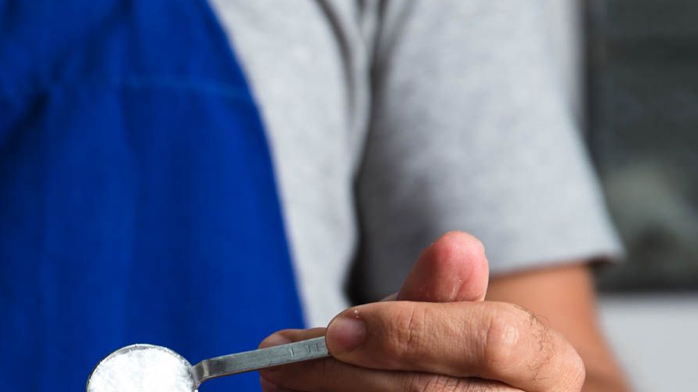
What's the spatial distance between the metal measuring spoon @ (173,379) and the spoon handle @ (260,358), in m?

0.054 metres

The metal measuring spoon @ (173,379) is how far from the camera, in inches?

28.3 inches

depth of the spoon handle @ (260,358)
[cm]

67.5 centimetres

